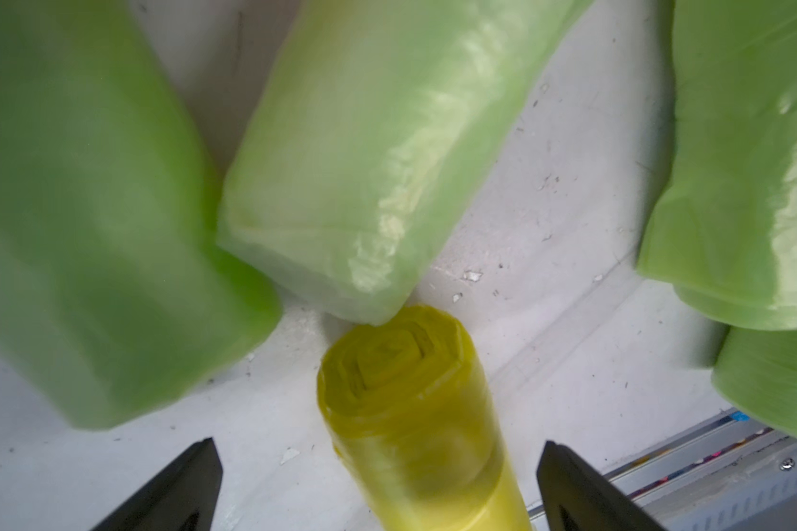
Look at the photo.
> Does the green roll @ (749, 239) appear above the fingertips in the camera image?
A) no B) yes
B
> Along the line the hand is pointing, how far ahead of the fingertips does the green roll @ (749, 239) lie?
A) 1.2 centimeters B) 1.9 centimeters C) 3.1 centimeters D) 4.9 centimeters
C
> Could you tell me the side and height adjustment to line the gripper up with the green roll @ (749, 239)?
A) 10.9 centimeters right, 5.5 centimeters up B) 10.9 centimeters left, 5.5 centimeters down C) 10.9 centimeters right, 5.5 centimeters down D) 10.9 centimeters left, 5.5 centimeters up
A
